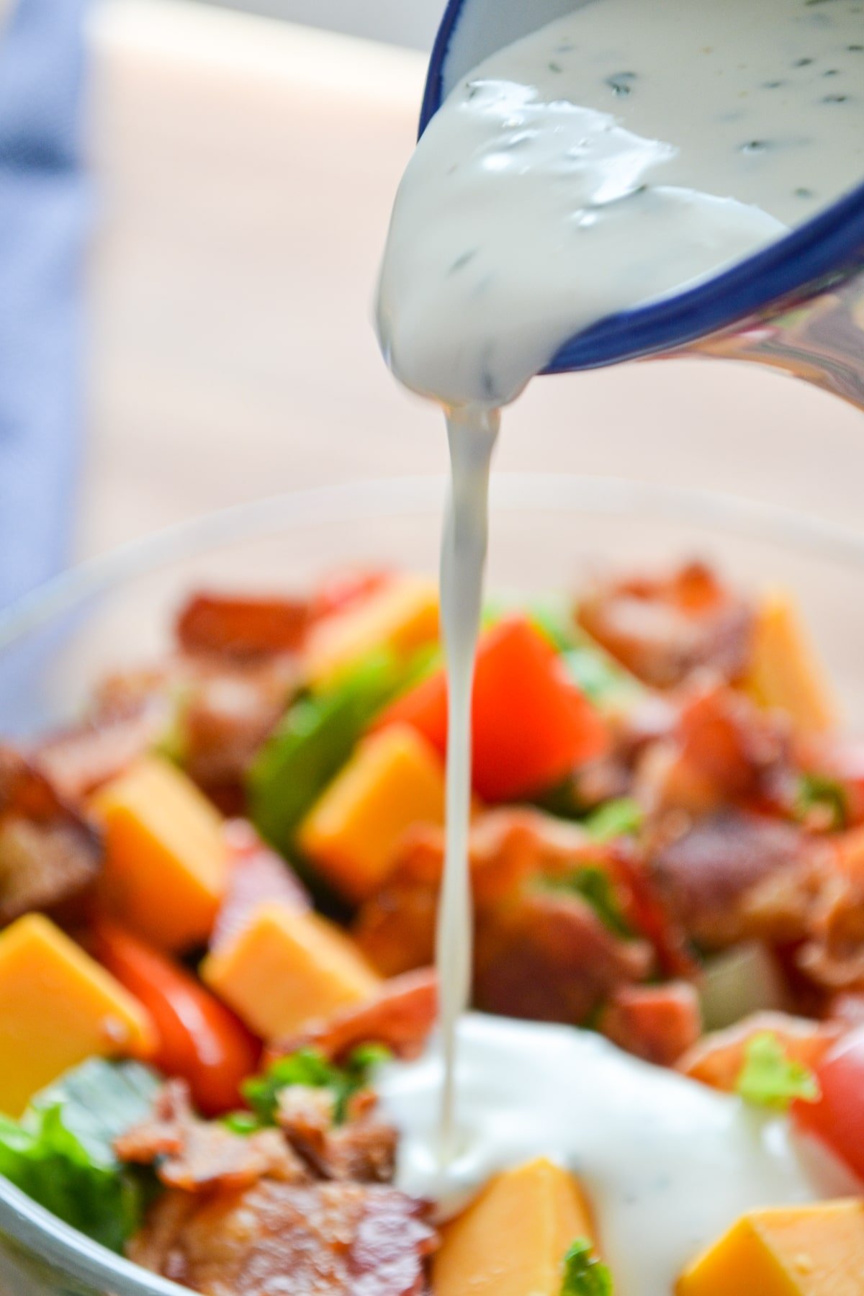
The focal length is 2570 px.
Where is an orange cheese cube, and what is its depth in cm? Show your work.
Position in the image: (162, 855)
Edge pixels: (142, 759), (183, 949)
Apparent size = sqrt((183 - 142)^2 + (949 - 759)^2) = 194 px
True size: about 2.5 cm
Depth = focal length * true size / apparent size = 2570 * 2.5 / 194 = 33.1 cm
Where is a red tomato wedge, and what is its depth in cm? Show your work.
Position in the image: (510, 716)
Edge pixels: (412, 690), (606, 739)
Apparent size = sqrt((606 - 412)^2 + (739 - 690)^2) = 200 px
True size: about 2.7 cm
Depth = focal length * true size / apparent size = 2570 * 2.7 / 200 = 34.7 cm
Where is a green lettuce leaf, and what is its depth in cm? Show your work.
Position in the image: (322, 743)
Edge pixels: (254, 823), (420, 649)
Apparent size = sqrt((420 - 254)^2 + (823 - 649)^2) = 240 px
True size: about 3.2 cm
Depth = focal length * true size / apparent size = 2570 * 3.2 / 240 = 34.3 cm
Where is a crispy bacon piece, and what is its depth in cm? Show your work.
Position in the image: (508, 919)
Edge pixels: (389, 880), (648, 965)
Apparent size = sqrt((648 - 389)^2 + (965 - 880)^2) = 273 px
True size: about 3.4 cm
Depth = focal length * true size / apparent size = 2570 * 3.4 / 273 = 32.0 cm
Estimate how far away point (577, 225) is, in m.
0.252
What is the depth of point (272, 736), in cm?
35.1
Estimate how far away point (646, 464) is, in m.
0.453
